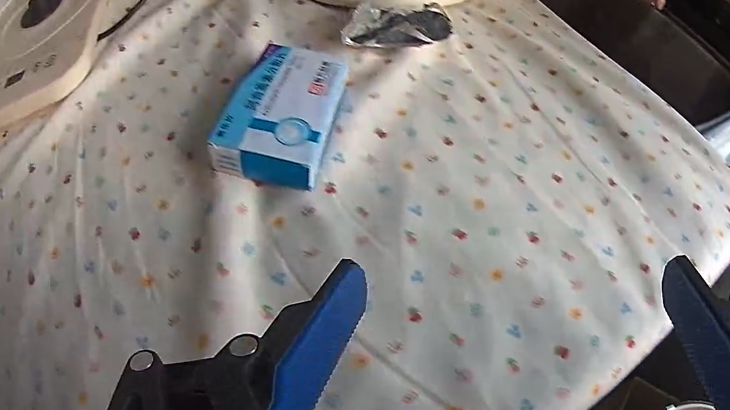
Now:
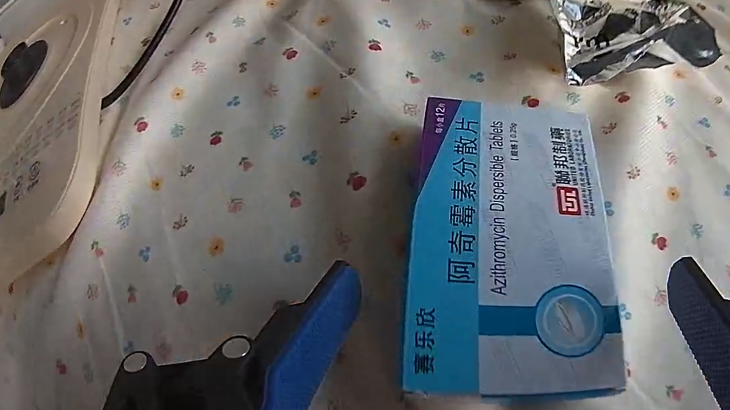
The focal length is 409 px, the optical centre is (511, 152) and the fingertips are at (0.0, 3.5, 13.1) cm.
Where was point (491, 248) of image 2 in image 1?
[269, 99]
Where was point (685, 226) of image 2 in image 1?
[404, 129]
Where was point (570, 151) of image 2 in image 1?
[328, 71]
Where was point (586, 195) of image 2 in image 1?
[326, 88]
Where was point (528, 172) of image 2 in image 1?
[301, 76]
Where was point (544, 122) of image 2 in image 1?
[320, 58]
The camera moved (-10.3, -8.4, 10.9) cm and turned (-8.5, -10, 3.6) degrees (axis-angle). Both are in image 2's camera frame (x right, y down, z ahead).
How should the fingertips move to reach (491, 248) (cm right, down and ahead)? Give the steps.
Same point in image 1: (269, 99)
Lens distortion: noticeable, but triangulation still works here
Corrected for the turn = (269, 99) rotated by (8.5, 10, -3.6) degrees = (348, 55)
Shift in y = 55 − 248 = -193 px
Pixels from centre = 55 − 152 = -97 px
Depth = (focal length × move down − pixels from centre × move ahead) / shift = (409 × (-8.4) − (-97) × 10.9) / (-193) = (-3435.6 − (-1057.3)) / (-193) = -2378.3 / (-193) = 12.3 cm
Right of the camera = (x − centre x) × depth / focal length = (491 − 511) × 12.3 / 409 = -0.6 cm
Down from the camera = (y − centre y) × depth / focal length = (248 − 152) × 12.3 / 409 = 2.9 cm
Offset = (right, down, depth) − fingertips = (-0.6, 2.9, 12.3) − (0.0, 3.5, 13.1) = (-0.6, -0.6, -0.8) cm
Would the fingertips close on that exact spot? yes
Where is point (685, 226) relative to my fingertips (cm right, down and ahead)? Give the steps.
Same point in image 1: (404, 129)
Lens distortion: too large to triangulate
Depth by eye ≈ 16.3 cm
Right of the camera ≈ 7.5 cm
Down from the camera ≈ 3.2 cm
Offset = (right, down, depth) − fingertips = (7.5, 3.2, 16.3) − (0.0, 3.5, 13.1) = (7.5, -0.3, 3.2) cm
Would the fingertips close on that exact spot? no
